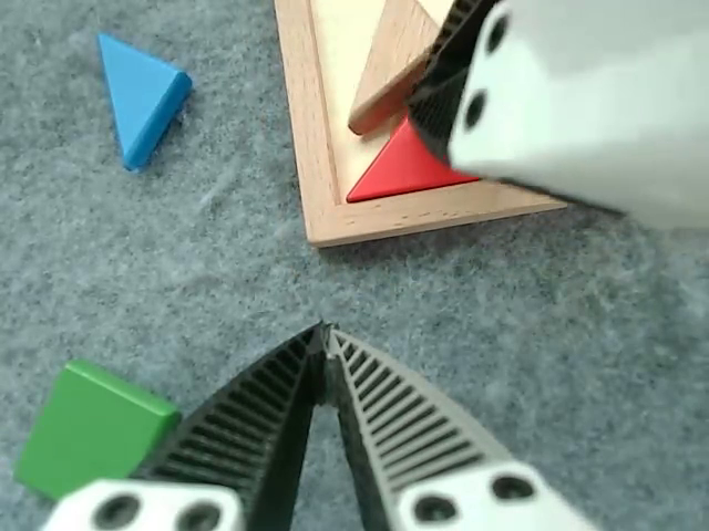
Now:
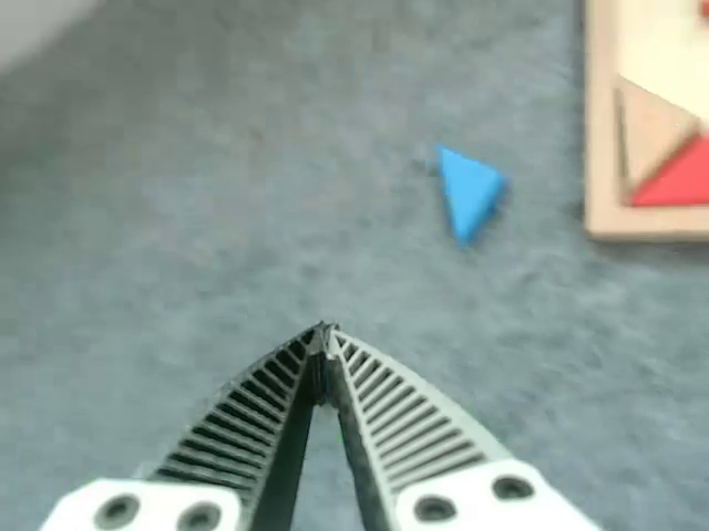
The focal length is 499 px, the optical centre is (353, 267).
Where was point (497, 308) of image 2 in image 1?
[184, 249]
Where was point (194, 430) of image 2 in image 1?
on the gripper
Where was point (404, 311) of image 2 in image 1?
[65, 264]
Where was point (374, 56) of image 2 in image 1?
out of view
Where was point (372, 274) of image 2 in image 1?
[20, 216]
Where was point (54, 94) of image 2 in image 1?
out of view
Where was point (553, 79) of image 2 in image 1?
out of view
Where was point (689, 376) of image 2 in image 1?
[392, 311]
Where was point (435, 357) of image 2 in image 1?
[108, 322]
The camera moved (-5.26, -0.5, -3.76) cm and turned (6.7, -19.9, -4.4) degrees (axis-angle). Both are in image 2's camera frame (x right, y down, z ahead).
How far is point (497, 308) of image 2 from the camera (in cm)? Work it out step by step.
In image 1: (184, 249)
Lens distortion: small
Corrected for the turn = (184, 249) rotated by (-6.7, 19.9, 4.4) degrees = (363, 302)
Disparity in x = 363 − 497 = -134 px
Pixels from centre = 363 − 353 = 10 px
Depth = (focal length × move right − pixels from centre × move ahead) ÷ disparity = (499 × (-5.26) − 10 × (-3.76)) ÷ (-134) = (-2624.74 − (-37.6)) ÷ (-134) = -2587.14 ÷ (-134) = 19.3 cm
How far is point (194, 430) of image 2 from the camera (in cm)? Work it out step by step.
In image 1: it moves with the camera, so can't triangulate
Estimated depth ≈ 9.1 cm
